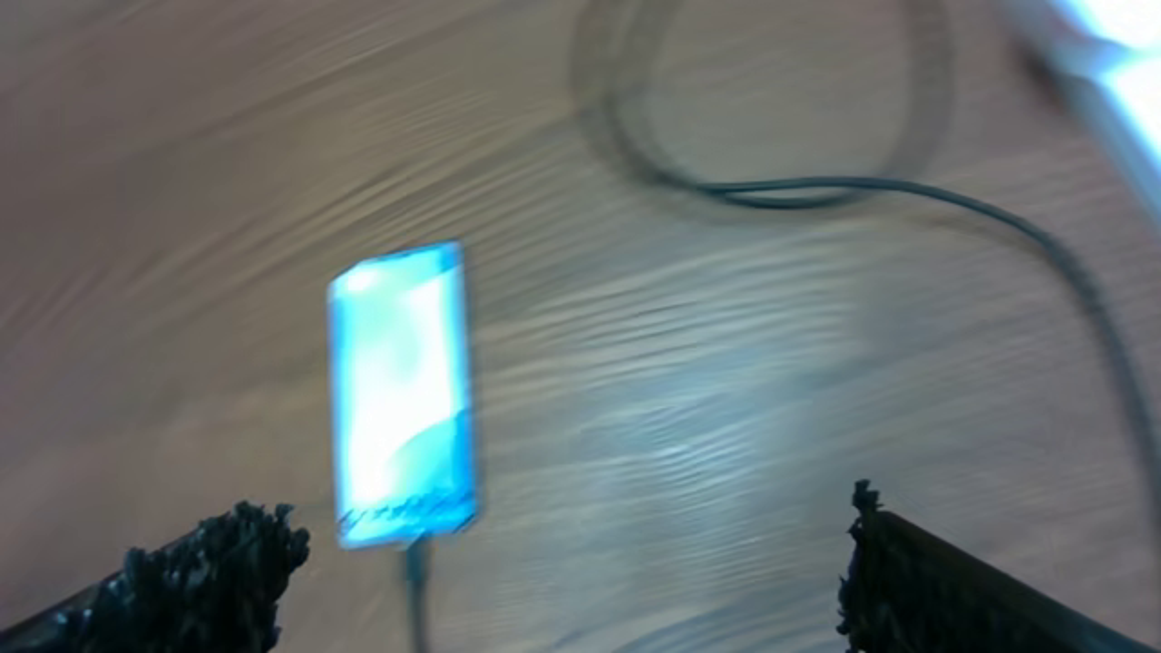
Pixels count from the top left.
The maximum extent of the phone is roughly 0.162 m.
Relative to the camera, the phone sits at a depth of 0.329 m.
